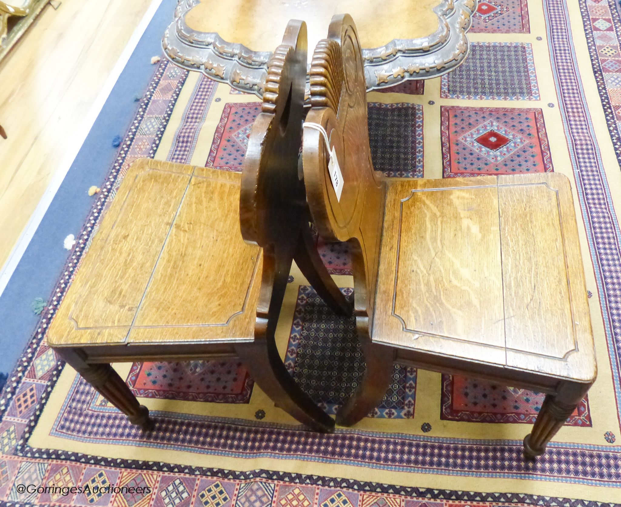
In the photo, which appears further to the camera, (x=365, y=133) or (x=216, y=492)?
(x=216, y=492)

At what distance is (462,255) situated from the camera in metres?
1.20

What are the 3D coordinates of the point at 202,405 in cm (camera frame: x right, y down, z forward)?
(-35, 49, 157)

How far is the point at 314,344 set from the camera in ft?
5.41

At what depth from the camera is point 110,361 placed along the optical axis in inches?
48.0

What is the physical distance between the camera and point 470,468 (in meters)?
1.39

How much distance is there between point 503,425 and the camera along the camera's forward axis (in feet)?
4.75

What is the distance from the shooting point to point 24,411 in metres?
1.61

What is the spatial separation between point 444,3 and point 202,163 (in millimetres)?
1194

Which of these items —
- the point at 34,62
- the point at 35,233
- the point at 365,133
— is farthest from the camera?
the point at 34,62

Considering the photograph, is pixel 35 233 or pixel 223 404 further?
pixel 35 233

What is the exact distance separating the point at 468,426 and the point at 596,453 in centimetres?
35

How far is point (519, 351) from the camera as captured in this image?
1.04m

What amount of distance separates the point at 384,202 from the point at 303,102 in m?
0.38

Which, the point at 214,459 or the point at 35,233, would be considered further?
the point at 35,233

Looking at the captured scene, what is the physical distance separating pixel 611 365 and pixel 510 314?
2.27 feet

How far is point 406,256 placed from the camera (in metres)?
1.22

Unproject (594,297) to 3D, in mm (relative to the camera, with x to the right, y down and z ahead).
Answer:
(966, 149, 1658)

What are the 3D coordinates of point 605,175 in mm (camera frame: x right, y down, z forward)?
(1174, -309, 1940)

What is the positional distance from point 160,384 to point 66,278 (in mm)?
626

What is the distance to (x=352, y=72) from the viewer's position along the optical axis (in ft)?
3.45

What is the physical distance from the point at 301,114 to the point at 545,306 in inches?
27.2

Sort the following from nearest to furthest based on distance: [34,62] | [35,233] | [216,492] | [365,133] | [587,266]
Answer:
1. [365,133]
2. [216,492]
3. [587,266]
4. [35,233]
5. [34,62]
